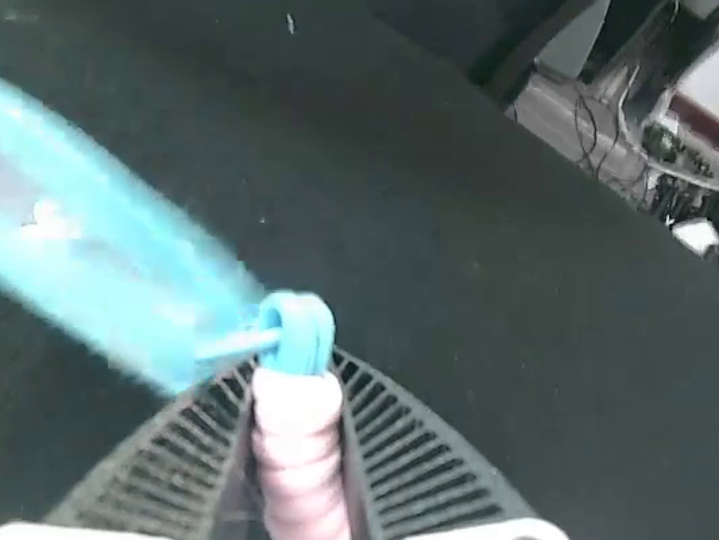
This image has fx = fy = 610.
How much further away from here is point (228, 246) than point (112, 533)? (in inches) Point (228, 246) sits 11.1in further back.
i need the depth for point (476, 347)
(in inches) Its depth is about 14.5in.
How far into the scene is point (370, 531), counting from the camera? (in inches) Its depth is about 3.4in.
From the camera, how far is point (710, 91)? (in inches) The camera is 60.2in from point (710, 91).
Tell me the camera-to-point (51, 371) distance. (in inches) The camera is 12.3in from point (51, 371).
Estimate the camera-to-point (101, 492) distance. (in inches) It's 3.5in away.
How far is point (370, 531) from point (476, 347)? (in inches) About 11.5in, straight-line.
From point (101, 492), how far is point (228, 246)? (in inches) The distance is about 11.0in.
